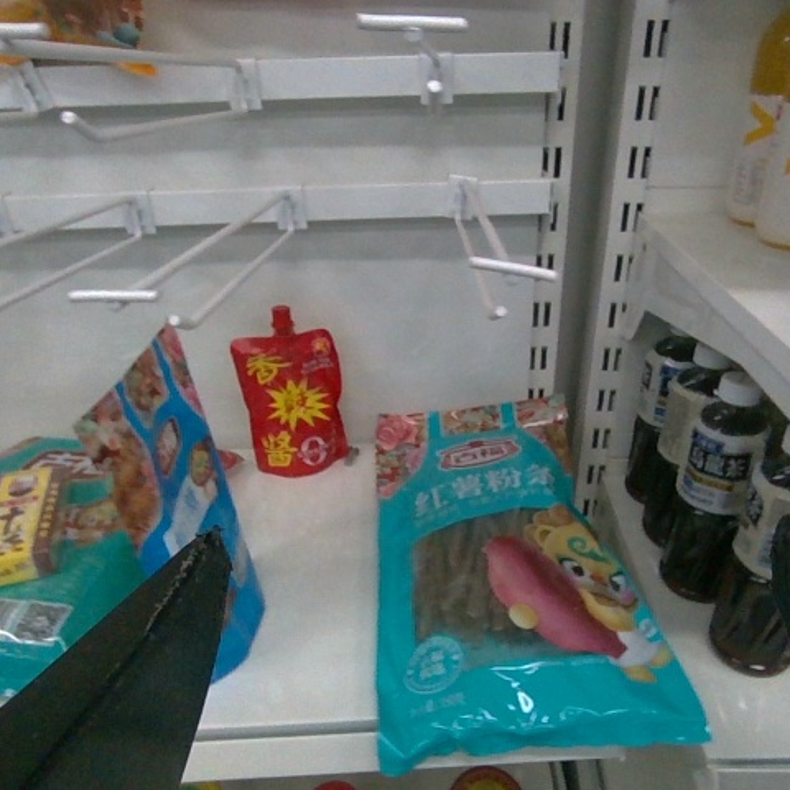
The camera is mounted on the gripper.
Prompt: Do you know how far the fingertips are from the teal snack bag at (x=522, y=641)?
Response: 360 mm

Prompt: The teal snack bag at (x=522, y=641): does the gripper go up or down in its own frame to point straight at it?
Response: down

